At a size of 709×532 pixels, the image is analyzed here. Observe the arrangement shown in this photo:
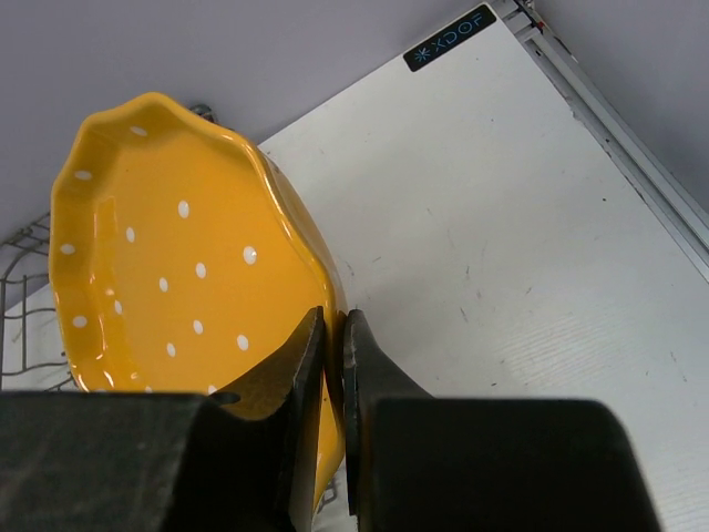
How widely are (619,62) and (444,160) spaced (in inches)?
7.13

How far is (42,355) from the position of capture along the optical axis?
25.19 inches

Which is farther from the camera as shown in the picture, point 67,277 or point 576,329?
point 576,329

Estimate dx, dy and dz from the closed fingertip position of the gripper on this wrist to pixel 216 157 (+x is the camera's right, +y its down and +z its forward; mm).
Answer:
(-51, -64, 30)

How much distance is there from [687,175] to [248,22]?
448 mm

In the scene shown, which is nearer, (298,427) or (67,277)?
(298,427)

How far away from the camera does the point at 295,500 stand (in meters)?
0.09

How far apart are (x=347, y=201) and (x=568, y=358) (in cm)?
28.3

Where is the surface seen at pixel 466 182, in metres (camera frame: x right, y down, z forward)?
(0.118, -0.095, 0.455)

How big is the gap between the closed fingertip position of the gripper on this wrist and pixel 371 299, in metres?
0.31

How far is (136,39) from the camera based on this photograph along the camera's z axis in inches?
16.89

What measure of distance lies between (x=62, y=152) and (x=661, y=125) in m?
0.64

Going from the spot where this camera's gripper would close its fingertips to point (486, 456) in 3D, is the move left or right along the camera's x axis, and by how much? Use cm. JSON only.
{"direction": "right", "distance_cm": 1.6}

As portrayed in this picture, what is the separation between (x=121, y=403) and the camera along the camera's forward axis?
0.111 feet

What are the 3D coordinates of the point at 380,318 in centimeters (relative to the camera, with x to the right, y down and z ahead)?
(2.7, 4.8, 45.2)

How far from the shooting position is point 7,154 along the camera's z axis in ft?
1.60

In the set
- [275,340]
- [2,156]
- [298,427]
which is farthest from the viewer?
[2,156]

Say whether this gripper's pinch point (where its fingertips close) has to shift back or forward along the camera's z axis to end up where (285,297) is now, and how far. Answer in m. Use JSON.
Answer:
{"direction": "forward", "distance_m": 0.019}

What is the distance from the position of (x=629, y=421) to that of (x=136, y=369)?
0.791ft

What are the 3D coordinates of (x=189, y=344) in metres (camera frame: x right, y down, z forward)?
(-0.077, 0.033, 0.202)

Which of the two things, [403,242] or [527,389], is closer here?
[527,389]

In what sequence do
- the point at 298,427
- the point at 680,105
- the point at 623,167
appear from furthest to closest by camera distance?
the point at 623,167 → the point at 680,105 → the point at 298,427

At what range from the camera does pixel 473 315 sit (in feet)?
1.36

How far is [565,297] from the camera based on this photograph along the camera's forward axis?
389 mm

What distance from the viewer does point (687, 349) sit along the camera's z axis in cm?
34.4

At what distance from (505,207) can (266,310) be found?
328mm

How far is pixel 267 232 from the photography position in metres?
0.17
